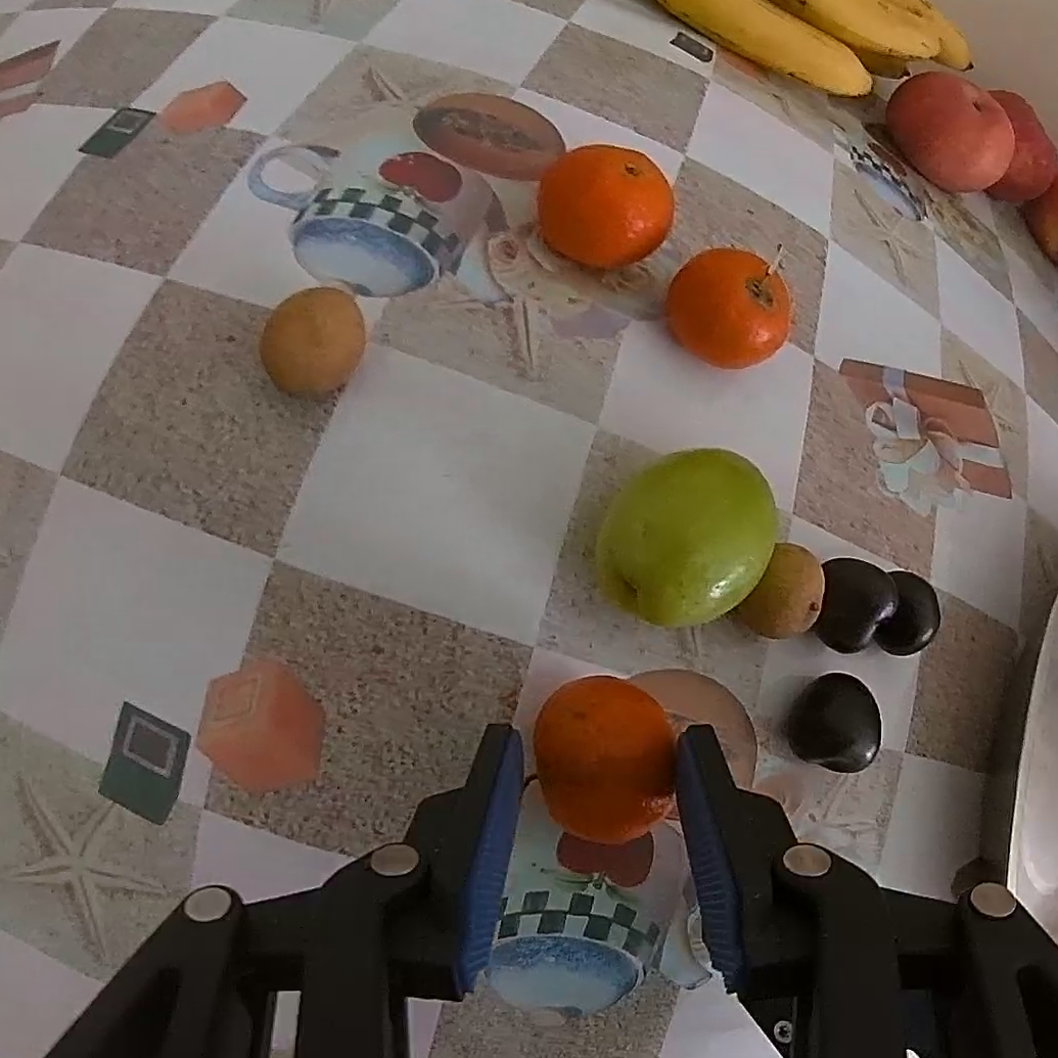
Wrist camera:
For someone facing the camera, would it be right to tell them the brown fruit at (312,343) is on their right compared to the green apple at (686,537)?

yes

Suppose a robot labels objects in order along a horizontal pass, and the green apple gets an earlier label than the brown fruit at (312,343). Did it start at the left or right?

right

